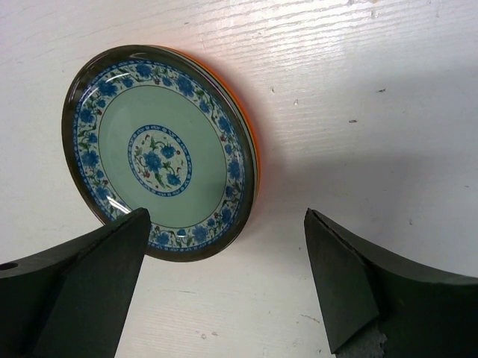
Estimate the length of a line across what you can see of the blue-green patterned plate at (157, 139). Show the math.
Actual size ~ 14.7 cm
Edges: (70, 86), (249, 213)
Size in the image = sqrt((249 - 70)**2 + (213 - 86)**2) = 219 px
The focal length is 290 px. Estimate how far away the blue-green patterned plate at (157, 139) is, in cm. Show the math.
Depth = focal length * actual size / size in the image = 290 * 14.7 / 219 = 19.5 cm
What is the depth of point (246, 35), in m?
0.171
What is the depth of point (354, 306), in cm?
8.8
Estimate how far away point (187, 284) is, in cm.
27.0
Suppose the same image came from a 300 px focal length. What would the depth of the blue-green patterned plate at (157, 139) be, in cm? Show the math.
Depth = focal length * actual size / size in the image = 300 * 14.7 / 219 = 20.1 cm
